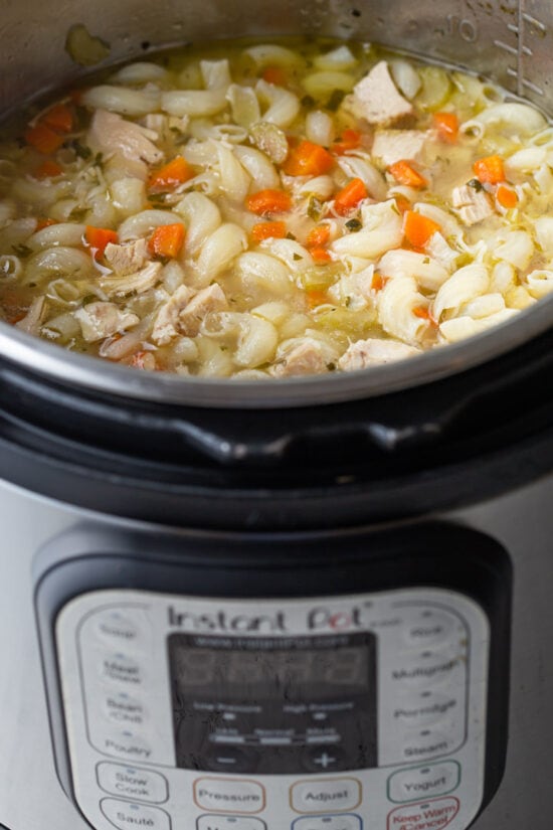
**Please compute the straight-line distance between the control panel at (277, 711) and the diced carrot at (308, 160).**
26.6 centimetres.

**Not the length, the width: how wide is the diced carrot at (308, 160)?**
1.3 centimetres.

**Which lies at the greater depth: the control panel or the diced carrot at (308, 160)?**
The diced carrot.

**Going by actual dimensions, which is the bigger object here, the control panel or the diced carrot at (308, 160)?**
The control panel.

